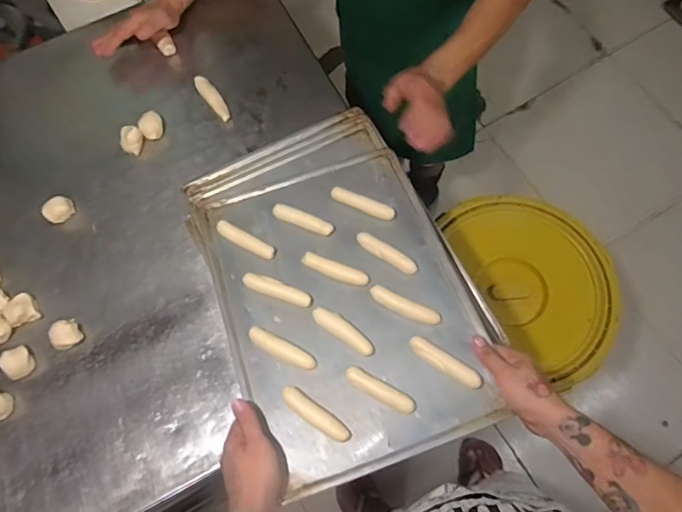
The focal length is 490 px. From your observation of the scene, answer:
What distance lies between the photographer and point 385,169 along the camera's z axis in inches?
31.23

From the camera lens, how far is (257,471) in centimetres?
55.0

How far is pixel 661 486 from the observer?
47.4 centimetres

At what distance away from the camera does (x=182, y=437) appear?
717mm

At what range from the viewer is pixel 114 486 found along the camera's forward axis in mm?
697

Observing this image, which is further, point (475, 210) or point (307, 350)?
point (475, 210)

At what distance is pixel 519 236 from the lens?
3.554 ft

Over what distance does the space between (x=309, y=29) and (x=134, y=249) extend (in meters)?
1.570

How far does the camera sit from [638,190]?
1568mm

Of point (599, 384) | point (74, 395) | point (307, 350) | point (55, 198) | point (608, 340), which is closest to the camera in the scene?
point (307, 350)

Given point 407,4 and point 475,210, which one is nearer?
point 407,4

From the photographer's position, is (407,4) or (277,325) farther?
(407,4)

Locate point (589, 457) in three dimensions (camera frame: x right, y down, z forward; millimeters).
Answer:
(270, 219, 529)

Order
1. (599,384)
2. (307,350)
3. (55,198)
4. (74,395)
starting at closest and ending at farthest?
(307,350)
(74,395)
(55,198)
(599,384)

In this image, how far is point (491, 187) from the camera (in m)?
1.759

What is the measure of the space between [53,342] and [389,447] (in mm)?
518

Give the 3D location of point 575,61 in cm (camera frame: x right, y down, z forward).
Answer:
(86.5, -71.5, 180.8)

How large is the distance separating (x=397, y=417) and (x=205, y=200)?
0.444 metres

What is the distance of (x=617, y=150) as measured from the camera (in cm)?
161.1

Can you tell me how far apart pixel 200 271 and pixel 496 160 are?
4.188 ft

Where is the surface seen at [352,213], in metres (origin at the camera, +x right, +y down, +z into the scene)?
(0.017, -0.066, 0.755)

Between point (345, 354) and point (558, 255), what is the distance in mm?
637

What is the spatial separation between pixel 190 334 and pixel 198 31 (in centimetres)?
56.7
